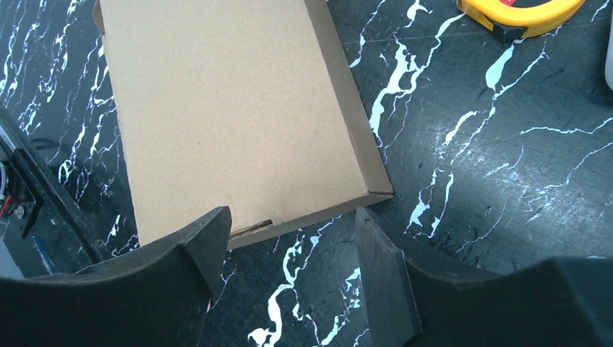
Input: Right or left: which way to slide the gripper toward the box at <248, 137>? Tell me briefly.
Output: I'm going with left.
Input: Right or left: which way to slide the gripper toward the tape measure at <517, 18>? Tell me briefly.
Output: I'm going with right.
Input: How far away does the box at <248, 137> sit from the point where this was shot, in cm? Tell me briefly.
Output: Looks like 19.6 centimeters.
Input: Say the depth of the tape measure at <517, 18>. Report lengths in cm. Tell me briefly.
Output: Approximately 17.0 centimeters.
